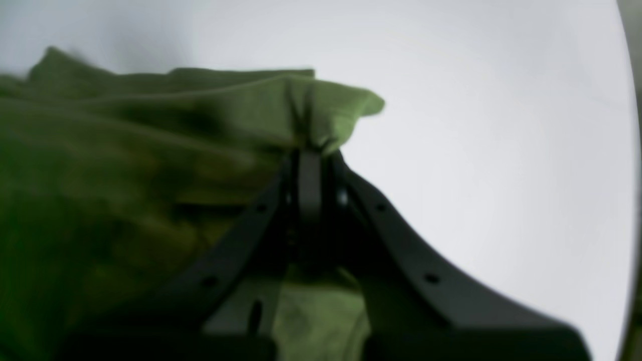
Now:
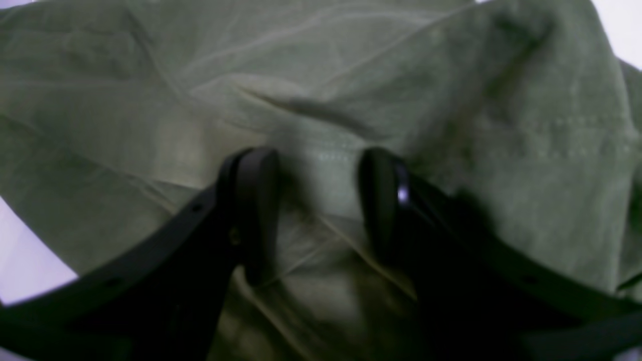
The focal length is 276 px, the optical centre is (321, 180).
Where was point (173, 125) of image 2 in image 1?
out of view
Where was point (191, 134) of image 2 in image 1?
out of view
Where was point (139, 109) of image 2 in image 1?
out of view
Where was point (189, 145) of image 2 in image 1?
out of view
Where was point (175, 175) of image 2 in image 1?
out of view
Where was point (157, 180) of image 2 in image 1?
out of view
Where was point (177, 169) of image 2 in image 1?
out of view
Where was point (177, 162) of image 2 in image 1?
out of view
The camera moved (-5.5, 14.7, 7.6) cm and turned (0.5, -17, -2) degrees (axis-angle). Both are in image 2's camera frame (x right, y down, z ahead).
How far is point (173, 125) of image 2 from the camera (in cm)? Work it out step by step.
Match in image 1: out of view, so can't triangulate
Depth ≈ 13.2 cm
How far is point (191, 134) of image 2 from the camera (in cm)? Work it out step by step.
Match in image 1: out of view, so can't triangulate
Depth ≈ 13.0 cm
